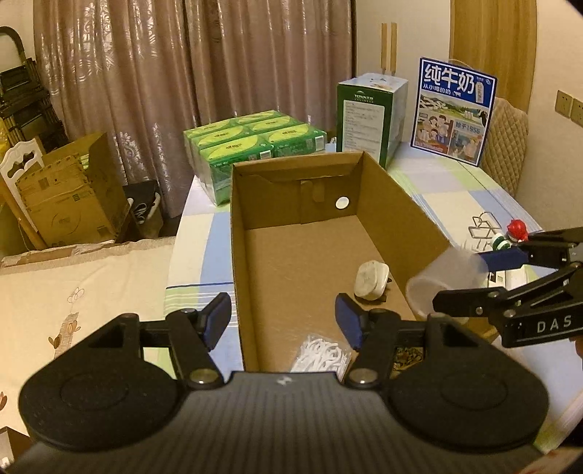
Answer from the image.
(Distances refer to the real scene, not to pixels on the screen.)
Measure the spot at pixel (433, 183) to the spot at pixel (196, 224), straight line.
543 mm
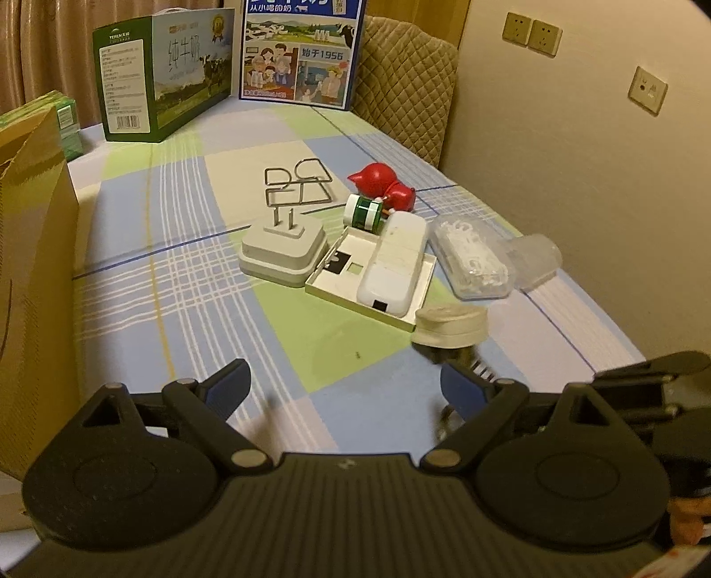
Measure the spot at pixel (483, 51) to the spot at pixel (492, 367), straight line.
922 mm
